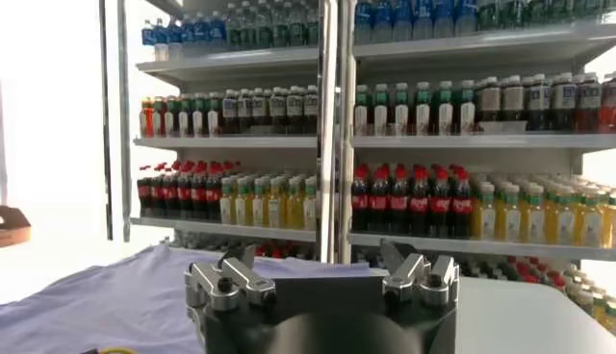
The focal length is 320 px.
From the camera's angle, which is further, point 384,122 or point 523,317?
point 384,122

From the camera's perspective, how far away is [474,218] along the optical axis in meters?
1.08

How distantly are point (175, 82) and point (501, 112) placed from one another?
1496 millimetres

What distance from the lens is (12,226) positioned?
7.948 ft

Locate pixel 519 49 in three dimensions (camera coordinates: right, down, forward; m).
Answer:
(0.714, -0.452, 1.089)

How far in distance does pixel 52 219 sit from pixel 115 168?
1.57 m

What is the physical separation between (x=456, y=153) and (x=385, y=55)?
1.737ft

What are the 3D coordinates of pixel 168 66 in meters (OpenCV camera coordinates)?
(-0.624, -0.499, 1.388)

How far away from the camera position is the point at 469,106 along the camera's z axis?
3.518 feet

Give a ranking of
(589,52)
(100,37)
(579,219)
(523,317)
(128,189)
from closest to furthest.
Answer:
(523,317), (579,219), (589,52), (100,37), (128,189)

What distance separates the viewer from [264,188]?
128.0 centimetres

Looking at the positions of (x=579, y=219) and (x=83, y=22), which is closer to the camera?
(x=579, y=219)

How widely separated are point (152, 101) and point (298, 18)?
734 millimetres

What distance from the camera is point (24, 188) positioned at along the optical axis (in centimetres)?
248.9

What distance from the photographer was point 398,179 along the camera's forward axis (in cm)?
114.1

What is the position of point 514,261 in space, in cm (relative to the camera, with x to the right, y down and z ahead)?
(75.6, 29.8, 118.1)

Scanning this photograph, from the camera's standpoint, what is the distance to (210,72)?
1.45 metres

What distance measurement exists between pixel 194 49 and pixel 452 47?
1036mm

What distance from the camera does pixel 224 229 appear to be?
1289 mm

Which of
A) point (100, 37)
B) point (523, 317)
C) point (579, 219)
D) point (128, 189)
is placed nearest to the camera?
point (523, 317)

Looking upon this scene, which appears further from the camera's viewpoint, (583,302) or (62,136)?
(62,136)

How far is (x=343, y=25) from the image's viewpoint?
1083 millimetres

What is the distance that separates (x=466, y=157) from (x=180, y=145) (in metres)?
1.22
